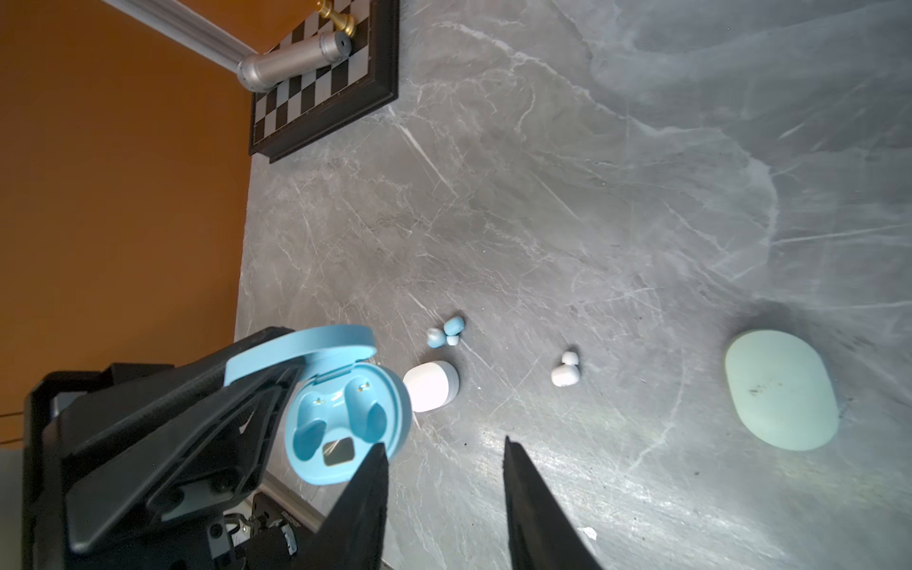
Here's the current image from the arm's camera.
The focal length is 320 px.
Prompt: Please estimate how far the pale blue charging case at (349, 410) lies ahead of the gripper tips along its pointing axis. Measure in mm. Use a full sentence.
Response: In the gripper's forward direction, the gap from the tips to the pale blue charging case at (349, 410) measures 32 mm.

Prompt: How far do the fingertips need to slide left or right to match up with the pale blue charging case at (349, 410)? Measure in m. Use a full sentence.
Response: In the left-right direction, the pale blue charging case at (349, 410) is displaced from the claw by 0.041 m to the left.

